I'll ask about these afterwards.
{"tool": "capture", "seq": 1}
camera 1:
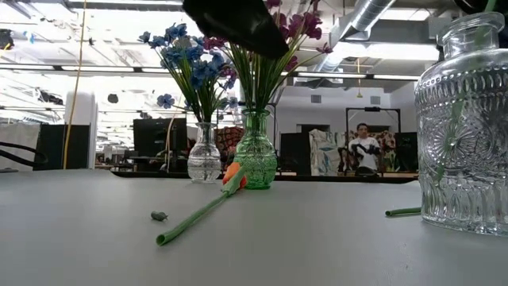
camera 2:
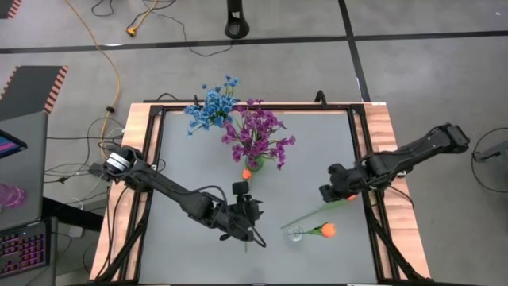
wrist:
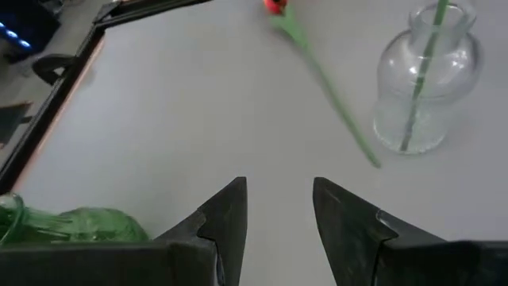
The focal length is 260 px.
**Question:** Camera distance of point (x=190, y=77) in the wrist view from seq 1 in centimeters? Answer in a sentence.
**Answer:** Relative to the camera, point (x=190, y=77) in the wrist view from seq 1 sits at a depth of 39.4 cm.

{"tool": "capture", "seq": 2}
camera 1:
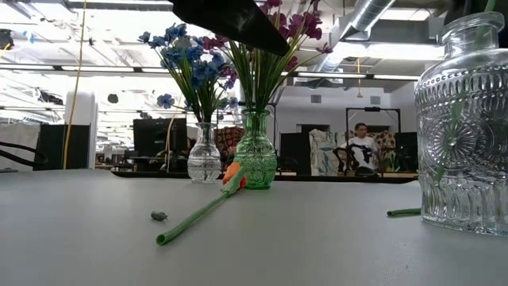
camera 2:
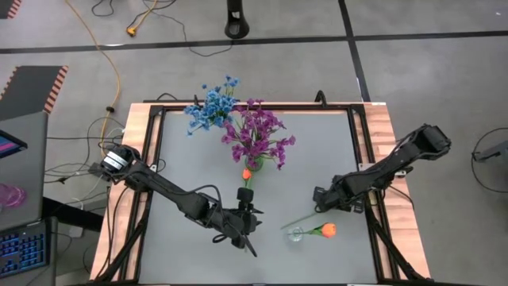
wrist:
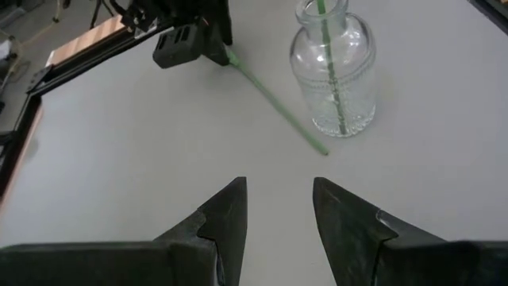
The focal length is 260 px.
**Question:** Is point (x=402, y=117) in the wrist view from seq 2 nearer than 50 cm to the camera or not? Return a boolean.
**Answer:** True

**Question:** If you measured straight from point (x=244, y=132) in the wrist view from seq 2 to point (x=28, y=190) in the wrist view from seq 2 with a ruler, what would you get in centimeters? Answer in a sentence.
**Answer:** Between point (x=244, y=132) in the wrist view from seq 2 and point (x=28, y=190) in the wrist view from seq 2, the distance is 39.2 cm.

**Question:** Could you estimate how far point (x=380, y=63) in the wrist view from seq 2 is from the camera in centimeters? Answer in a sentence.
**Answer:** In camera coordinates, point (x=380, y=63) in the wrist view from seq 2 has a depth of 26.8 cm.

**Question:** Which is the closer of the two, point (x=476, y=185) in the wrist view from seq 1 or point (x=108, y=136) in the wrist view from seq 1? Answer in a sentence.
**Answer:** Point (x=476, y=185) in the wrist view from seq 1 and point (x=108, y=136) in the wrist view from seq 1 differ in depth, and the closer of them is point (x=476, y=185) in the wrist view from seq 1.

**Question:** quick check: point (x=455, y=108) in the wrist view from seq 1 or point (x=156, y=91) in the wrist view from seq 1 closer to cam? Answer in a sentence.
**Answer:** Of the two, point (x=455, y=108) in the wrist view from seq 1 and point (x=156, y=91) in the wrist view from seq 1, the one nearest the camera is point (x=455, y=108) in the wrist view from seq 1.

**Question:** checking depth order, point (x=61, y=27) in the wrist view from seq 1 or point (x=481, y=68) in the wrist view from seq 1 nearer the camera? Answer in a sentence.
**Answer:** Depth-wise, of point (x=61, y=27) in the wrist view from seq 1 and point (x=481, y=68) in the wrist view from seq 1, the nearer is point (x=481, y=68) in the wrist view from seq 1.

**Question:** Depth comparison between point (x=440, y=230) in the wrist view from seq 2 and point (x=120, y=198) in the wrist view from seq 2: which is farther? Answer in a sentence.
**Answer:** Out of point (x=440, y=230) in the wrist view from seq 2 and point (x=120, y=198) in the wrist view from seq 2, the one further from the camera is point (x=120, y=198) in the wrist view from seq 2.

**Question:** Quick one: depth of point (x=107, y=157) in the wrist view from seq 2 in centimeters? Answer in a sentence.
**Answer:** The estimated depth of point (x=107, y=157) in the wrist view from seq 2 from the camera is 37.6 cm.

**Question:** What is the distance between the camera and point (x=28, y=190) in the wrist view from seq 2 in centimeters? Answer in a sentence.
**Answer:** The distance between the lens and point (x=28, y=190) in the wrist view from seq 2 is 41.9 cm.

